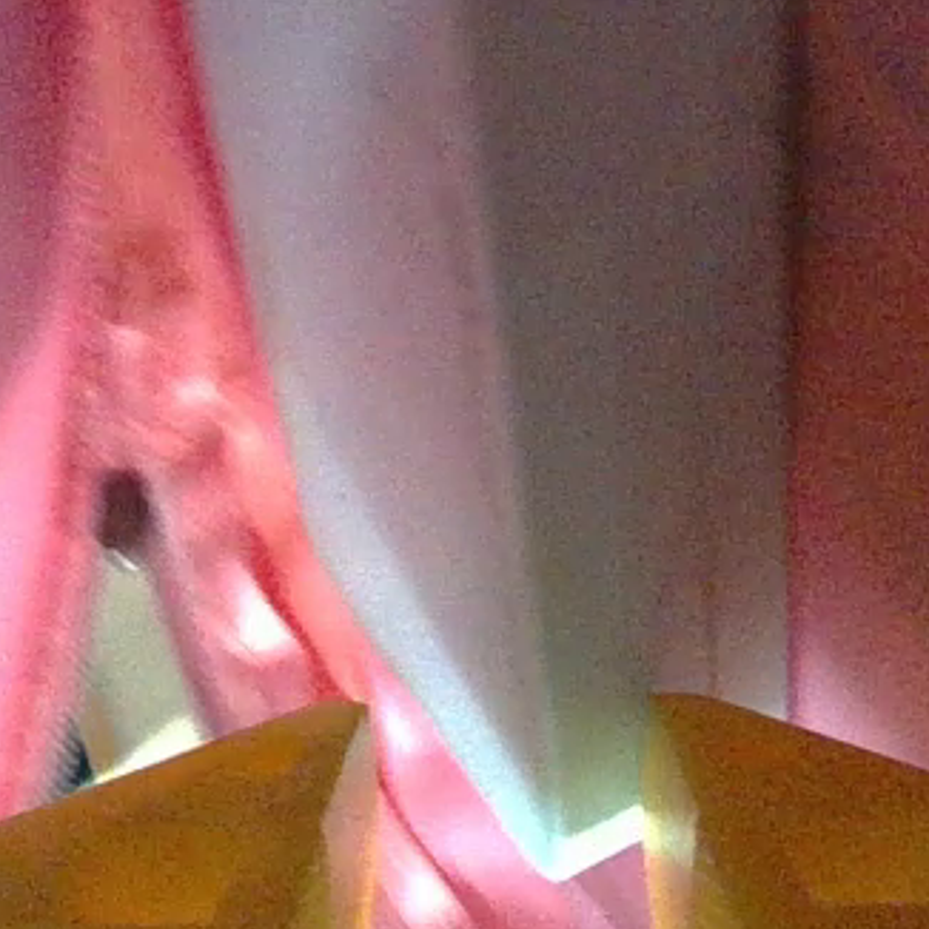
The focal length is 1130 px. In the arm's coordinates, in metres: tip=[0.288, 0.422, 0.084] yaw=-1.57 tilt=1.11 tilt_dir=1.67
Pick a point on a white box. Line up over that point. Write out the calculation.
White box: at (508, 218)
Going straight down, the gripper lands at: (522, 749)
Gap right in the picture ≈ -0.002 m
Gap up in the picture ≈ 0.048 m
Picture right, in the arm's axes = (cos(yaw), sin(yaw)) = (cos(-1.57), sin(-1.57)) = (0.001, -1.000)
Picture up, in the arm's axes = (-sin(yaw), cos(yaw)) = (1.000, 0.001)
Move = gap right * picture right + gap up * picture up = -0.002 * (0.001, -1.000) + 0.048 * (1.000, 0.001) = (0.048, 0.002) m
Target = tip + move = (0.288, 0.422) + (0.048, 0.002) = (0.336, 0.424) m
Length of the move = sqrt(0.048^2 + 0.002^2) = 0.048 m
Lined up before the move (within 0.02 m)? 0.048 >= 0.02, so no
